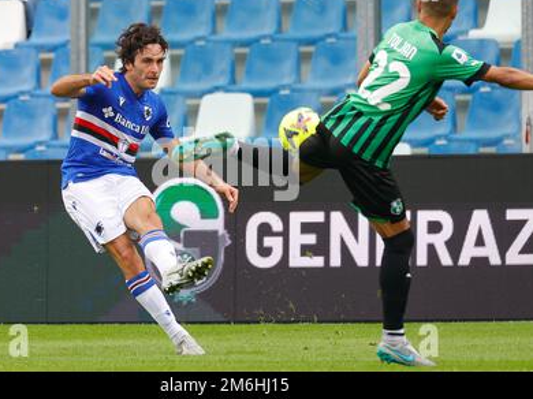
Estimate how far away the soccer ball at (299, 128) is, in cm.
1064.8
